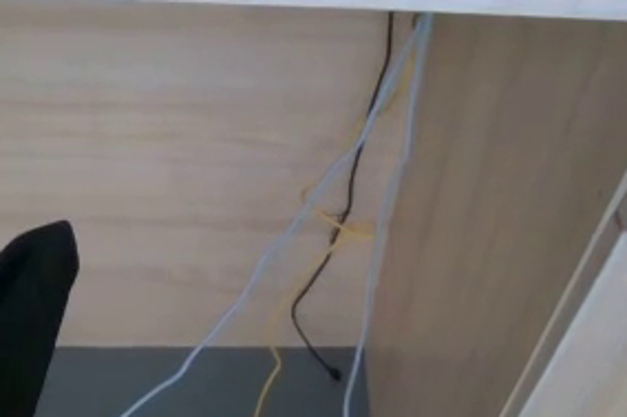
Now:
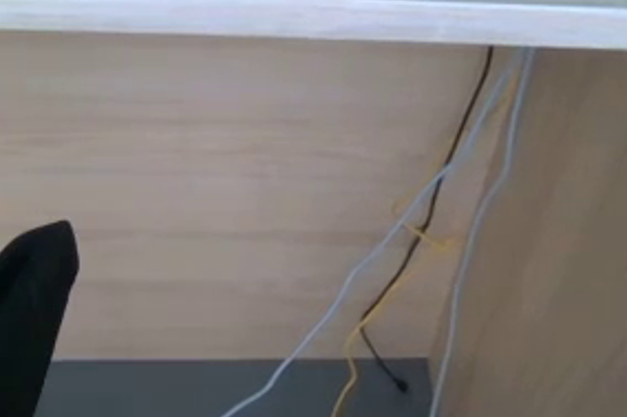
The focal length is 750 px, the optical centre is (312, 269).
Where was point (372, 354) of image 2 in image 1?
[303, 342]
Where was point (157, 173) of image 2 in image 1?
[72, 156]
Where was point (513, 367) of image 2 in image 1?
[417, 352]
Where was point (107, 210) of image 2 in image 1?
[27, 197]
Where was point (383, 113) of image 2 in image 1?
[291, 97]
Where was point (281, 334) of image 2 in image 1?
[213, 321]
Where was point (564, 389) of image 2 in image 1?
[450, 372]
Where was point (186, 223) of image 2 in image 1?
[106, 208]
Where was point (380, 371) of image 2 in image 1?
[313, 360]
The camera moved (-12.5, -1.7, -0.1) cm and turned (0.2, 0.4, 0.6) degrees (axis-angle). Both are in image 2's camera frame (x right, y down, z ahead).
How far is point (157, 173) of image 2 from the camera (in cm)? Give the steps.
Match in image 1: (72, 156)
Lens distortion: small
Corrected for the turn = (72, 156) rotated by (-0.2, -0.4, -0.6) degrees = (65, 161)
Parallax in x = 65 - 157 = -92 px
Pixels from centre = 65 - 312 = -247 px
Depth = (focal length * move right - pixels from centre * move ahead) / parallax = (750 * (-12.5) - (-247) * (-0.1)) / (-92) = (-9375 - 24.7) / (-92) = -9399.7 / (-92) = 102.2 cm
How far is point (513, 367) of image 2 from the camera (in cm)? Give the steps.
Match in image 1: (417, 352)
Lens distortion: small
Corrected for the turn = (417, 352) rotated by (-0.2, -0.4, -0.6) degrees = (413, 353)
Parallax in x = 413 - 513 = -100 px
Pixels from centre = 413 - 312 = 101 px
Depth = (focal length * move right - pixels from centre * move ahead) / parallax = (750 * (-12.5) - 101 * (-0.1)) / (-100) = (-9375 - (-10.1)) / (-100) = -9364.9 / (-100) = 93.6 cm
